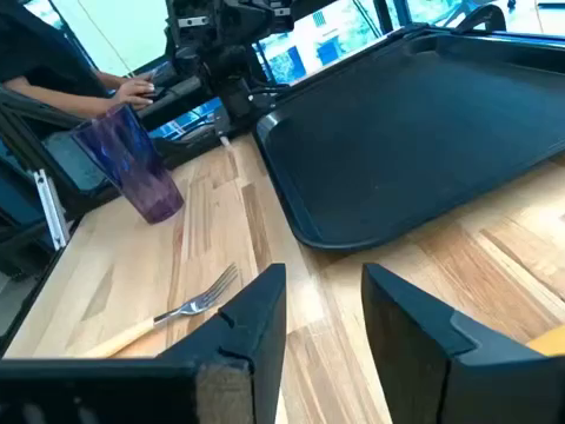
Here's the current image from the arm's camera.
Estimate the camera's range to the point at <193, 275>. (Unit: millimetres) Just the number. 403
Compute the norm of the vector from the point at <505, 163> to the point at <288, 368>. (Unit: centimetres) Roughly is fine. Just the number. 25
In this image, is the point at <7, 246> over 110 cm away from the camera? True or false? false
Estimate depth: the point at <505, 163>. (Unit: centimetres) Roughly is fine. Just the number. 33
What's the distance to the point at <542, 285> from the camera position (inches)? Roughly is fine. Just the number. 9
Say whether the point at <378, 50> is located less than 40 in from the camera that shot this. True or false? true
